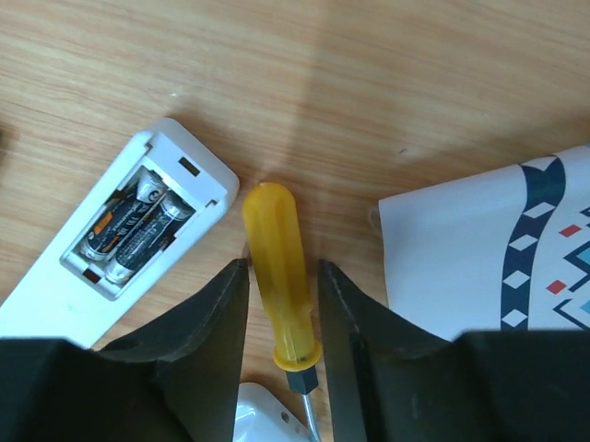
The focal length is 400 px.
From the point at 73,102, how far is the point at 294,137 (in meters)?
0.075

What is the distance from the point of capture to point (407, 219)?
0.403 feet

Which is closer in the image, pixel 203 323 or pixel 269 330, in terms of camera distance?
pixel 203 323

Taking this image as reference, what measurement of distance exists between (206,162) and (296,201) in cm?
3.5

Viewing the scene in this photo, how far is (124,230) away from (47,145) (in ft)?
0.145

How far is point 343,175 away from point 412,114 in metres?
0.029

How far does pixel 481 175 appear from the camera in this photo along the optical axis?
4.62 inches

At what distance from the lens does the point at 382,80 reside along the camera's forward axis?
120 millimetres

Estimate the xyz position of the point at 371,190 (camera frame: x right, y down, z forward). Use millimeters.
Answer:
(26, -11, 136)

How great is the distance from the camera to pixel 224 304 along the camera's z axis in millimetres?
97

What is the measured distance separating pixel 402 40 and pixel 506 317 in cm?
10.8

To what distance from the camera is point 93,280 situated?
0.452 ft

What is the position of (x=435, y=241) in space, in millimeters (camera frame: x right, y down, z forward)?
(46, 7, 132)

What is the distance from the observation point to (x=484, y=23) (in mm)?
112

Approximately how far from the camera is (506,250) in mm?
134

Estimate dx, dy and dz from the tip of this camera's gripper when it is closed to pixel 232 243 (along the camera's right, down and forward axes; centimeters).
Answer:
(-1.4, -0.9, 0.0)

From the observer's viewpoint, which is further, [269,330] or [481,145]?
[269,330]

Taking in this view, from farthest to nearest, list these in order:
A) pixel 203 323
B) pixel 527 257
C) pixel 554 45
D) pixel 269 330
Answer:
pixel 269 330 > pixel 527 257 > pixel 554 45 > pixel 203 323

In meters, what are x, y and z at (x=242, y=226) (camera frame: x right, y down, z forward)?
(-0.019, 0.002, 0.145)

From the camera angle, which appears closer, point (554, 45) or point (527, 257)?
point (554, 45)

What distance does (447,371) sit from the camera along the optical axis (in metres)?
0.034

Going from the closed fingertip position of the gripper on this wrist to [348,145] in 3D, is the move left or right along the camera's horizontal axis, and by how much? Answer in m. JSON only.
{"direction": "right", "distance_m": 0.027}

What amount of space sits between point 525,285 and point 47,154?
17.8cm

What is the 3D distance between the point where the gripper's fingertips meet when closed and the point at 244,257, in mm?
10

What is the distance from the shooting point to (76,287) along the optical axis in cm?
13.7

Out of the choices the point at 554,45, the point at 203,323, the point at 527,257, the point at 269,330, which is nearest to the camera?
the point at 203,323

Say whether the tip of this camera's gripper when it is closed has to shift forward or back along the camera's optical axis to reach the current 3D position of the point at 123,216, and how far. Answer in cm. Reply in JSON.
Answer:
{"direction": "back", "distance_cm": 2.4}
